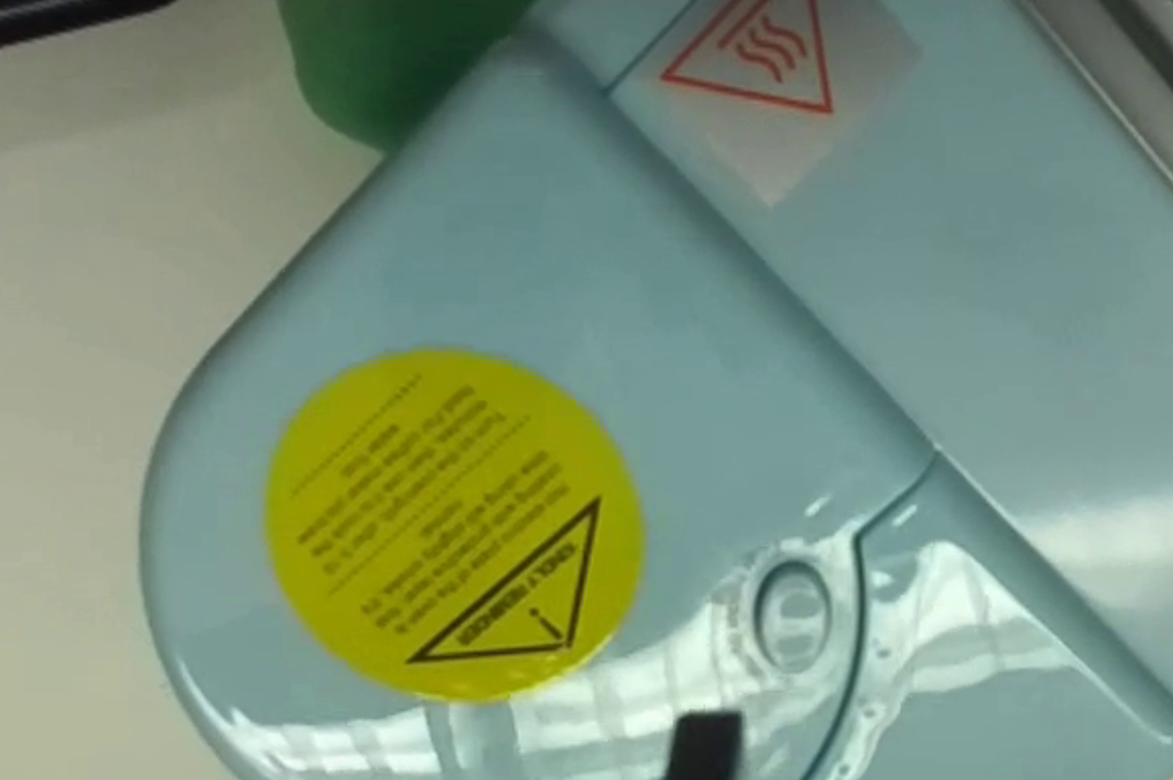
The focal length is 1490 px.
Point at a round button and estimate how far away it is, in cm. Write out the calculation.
Pixel: (793, 616)
Edge pixels: (792, 559), (792, 673)
Span in pixels = 673 - 559 = 114 px
Physical span ≈ 2.1 cm
Distance from the camera = focal length × physical span / span in pixels = 1490 × 2.1 / 114 = 27.4 cm
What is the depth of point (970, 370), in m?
0.254
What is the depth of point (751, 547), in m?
0.260
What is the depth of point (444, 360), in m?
0.246
